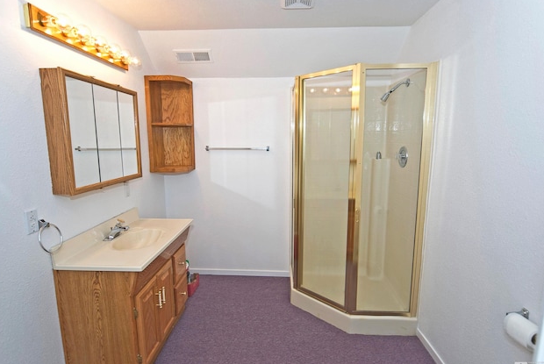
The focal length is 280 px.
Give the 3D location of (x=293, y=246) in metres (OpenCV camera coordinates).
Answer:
(0.21, 0.62, 2.67)

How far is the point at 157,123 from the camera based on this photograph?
8.82 ft

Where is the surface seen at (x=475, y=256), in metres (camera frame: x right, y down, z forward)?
(1.14, 0.42, 1.55)

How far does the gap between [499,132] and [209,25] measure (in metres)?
2.20

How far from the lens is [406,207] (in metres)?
2.33

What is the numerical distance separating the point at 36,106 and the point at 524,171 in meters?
2.40

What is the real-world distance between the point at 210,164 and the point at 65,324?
1.85 metres

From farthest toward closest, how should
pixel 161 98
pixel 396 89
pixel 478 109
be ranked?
pixel 161 98
pixel 396 89
pixel 478 109

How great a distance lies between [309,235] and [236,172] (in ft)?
3.42

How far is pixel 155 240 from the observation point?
6.83ft

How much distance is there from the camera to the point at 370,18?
2.22m

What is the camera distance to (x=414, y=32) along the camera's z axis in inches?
90.5

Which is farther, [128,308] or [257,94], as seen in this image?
[257,94]

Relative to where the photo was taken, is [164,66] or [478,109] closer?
[478,109]

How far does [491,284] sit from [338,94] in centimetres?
173

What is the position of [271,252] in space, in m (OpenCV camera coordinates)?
(-0.01, 0.80, 3.14)

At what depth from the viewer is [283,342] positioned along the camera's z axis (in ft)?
6.93

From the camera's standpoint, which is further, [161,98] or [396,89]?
[161,98]

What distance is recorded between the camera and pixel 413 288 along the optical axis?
2176mm

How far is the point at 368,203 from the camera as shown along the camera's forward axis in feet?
8.90

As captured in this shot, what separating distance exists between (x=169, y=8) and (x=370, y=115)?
1.84 meters

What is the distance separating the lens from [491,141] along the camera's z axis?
1.43 m

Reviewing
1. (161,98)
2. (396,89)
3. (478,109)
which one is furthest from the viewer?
(161,98)
